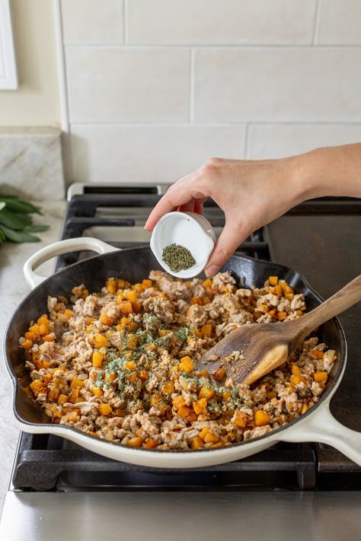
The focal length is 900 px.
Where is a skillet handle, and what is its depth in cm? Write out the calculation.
Pixel: (59, 252)
Opposite edges: (23, 270), (102, 240)
Span in the image = sqrt((102 - 23)^2 + (270 - 240)^2) = 85 px
Actual span ≈ 8.7 cm
Distance from the camera = focal length * actual span / span in the image = 900 * 8.7 / 85 = 92.1 cm
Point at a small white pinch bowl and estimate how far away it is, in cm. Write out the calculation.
Pixel: (185, 237)
Opposite edges: (158, 220), (208, 258)
Span in the image = sqrt((208 - 158)^2 + (258 - 220)^2) = 63 px
Actual span ≈ 6.0 cm
Distance from the camera = focal length * actual span / span in the image = 900 * 6.0 / 63 = 85.7 cm
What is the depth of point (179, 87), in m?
1.100
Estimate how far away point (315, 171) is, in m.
0.794
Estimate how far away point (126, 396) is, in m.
0.776
